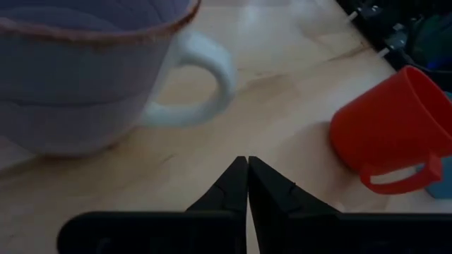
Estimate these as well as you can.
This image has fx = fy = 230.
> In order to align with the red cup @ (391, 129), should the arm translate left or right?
right
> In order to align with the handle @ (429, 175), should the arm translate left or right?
right
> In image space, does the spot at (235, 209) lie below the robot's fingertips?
yes
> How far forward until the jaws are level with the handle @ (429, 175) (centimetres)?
4.7 cm
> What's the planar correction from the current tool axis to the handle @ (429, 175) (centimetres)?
13.6 cm to the right, 3.2 cm down
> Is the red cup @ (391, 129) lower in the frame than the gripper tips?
no
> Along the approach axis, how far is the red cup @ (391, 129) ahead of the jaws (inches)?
3.4 in
